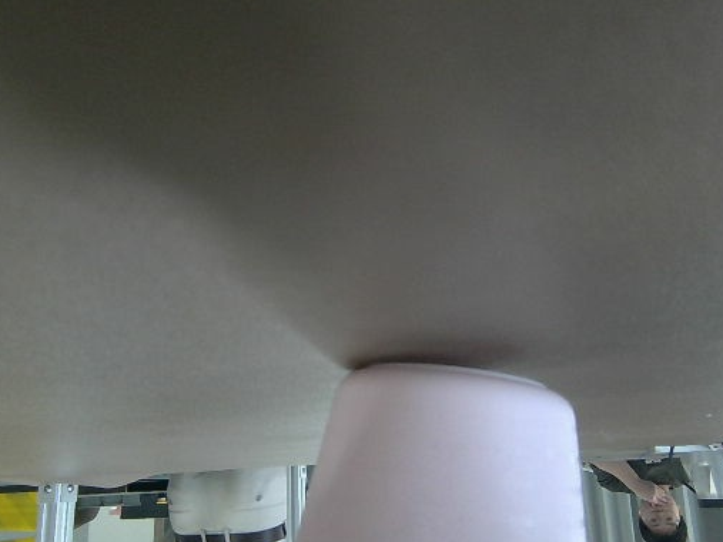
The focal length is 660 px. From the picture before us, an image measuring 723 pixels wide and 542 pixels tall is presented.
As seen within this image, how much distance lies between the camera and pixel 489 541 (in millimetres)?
115

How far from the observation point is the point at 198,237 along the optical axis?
0.077 meters

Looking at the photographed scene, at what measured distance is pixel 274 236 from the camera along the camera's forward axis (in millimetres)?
77

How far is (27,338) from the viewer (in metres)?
0.119

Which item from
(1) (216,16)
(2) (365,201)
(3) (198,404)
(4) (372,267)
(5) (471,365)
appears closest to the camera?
(1) (216,16)

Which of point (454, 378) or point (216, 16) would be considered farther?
point (454, 378)

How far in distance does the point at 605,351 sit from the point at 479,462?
53mm

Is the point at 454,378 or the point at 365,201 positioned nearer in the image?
the point at 365,201

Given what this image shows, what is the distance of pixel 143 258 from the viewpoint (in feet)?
0.271

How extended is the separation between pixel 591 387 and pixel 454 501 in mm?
113

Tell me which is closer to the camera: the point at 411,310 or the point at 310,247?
the point at 310,247

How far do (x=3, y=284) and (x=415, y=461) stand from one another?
74 millimetres

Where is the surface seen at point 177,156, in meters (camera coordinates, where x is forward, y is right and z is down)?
(0.058, -0.016, -0.010)

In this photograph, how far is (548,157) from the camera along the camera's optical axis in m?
0.062

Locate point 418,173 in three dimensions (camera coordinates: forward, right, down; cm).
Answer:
(6.4, 0.5, -0.9)

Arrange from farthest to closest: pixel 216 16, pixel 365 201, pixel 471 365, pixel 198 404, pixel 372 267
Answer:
pixel 198 404 > pixel 471 365 > pixel 372 267 > pixel 365 201 > pixel 216 16

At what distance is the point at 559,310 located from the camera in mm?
116

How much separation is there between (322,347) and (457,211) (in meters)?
0.070

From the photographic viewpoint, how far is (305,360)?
0.150 metres

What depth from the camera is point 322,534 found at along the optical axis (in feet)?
0.398

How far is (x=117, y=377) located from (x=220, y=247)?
93mm

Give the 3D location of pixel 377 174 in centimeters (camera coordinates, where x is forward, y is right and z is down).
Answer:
(6.4, 0.1, -0.9)
